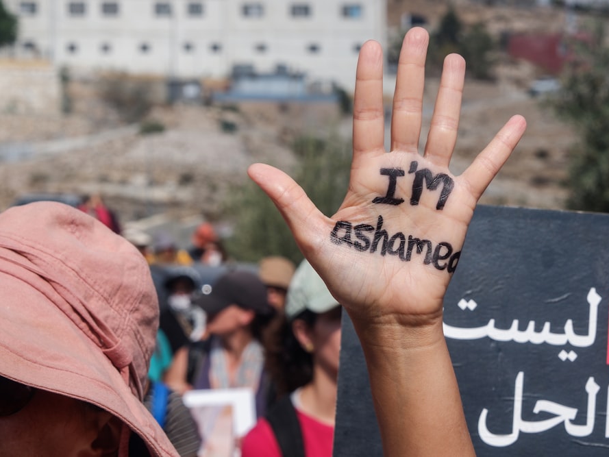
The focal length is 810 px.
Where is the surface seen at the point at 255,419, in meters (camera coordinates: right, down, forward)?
(-0.23, 0.89, 3.78)

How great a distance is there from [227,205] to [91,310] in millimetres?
20976

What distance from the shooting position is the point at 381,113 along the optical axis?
151cm

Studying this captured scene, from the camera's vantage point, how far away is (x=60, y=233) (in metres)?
1.48

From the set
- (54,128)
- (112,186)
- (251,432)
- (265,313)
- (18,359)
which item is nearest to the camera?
(18,359)

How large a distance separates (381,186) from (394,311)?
0.76 ft

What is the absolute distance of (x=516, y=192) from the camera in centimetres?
3823

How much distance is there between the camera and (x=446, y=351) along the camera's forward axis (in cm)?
149

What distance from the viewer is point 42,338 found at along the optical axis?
4.38ft

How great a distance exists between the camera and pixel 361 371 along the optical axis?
1780 millimetres

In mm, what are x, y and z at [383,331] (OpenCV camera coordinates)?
(143, 184, 1457)

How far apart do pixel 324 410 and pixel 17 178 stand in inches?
1463

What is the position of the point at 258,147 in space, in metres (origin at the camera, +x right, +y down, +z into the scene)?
(-2.36, -4.16, 41.86)

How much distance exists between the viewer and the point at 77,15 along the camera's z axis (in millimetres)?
51548

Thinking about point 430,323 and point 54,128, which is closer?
point 430,323

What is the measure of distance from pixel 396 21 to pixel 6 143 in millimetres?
38497

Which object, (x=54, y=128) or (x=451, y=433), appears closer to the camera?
(x=451, y=433)

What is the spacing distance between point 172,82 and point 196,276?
139 feet

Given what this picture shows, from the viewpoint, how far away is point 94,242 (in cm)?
157

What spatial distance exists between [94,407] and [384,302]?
1.84 ft

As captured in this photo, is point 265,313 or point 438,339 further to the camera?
point 265,313

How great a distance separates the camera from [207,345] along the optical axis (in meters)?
4.61

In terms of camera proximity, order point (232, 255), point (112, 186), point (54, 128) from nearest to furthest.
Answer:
point (232, 255) < point (112, 186) < point (54, 128)
